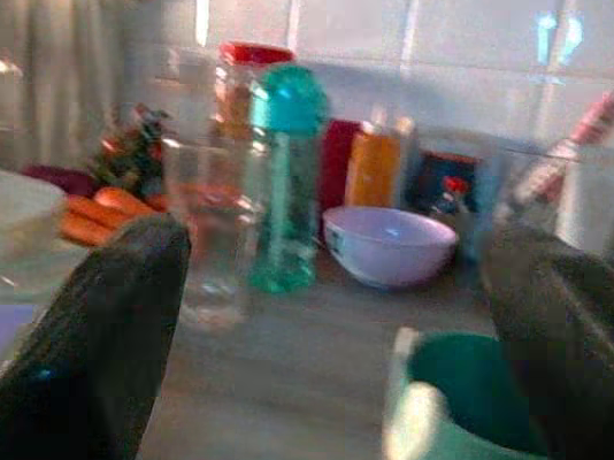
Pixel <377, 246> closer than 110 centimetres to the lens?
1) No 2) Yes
2
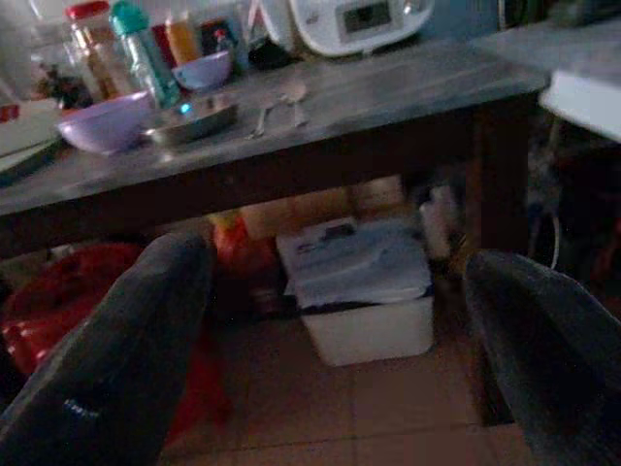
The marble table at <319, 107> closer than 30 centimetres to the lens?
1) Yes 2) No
2
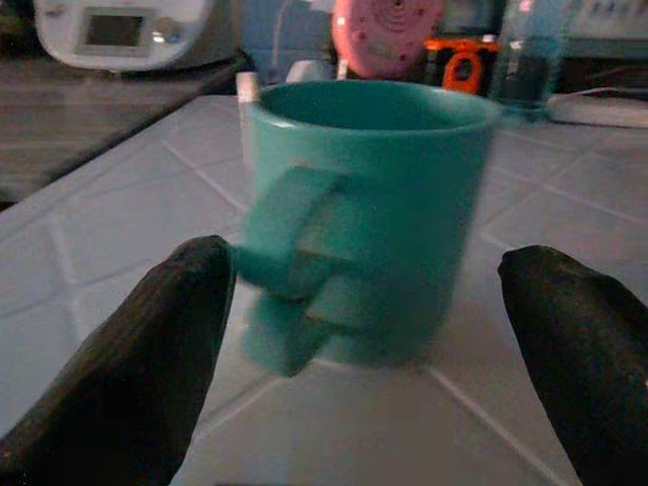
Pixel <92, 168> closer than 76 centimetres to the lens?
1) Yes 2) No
1
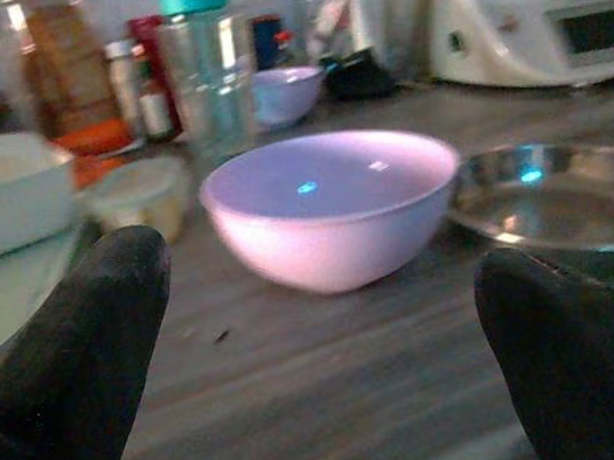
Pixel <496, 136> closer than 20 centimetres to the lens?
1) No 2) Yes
1
